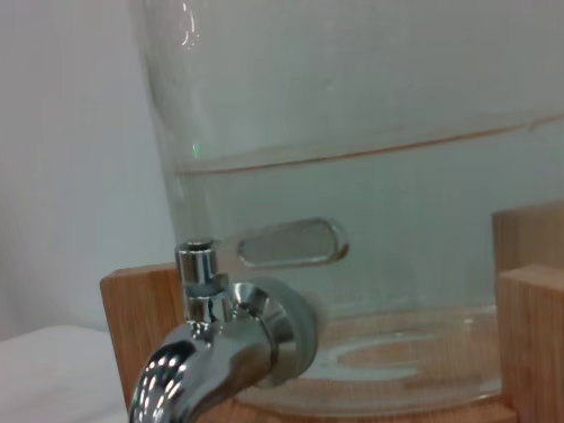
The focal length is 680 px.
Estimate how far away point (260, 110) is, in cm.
19.8
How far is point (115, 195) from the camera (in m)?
0.605
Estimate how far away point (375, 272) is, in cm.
20.2
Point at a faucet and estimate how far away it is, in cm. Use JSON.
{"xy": [248, 332], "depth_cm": 19.2}
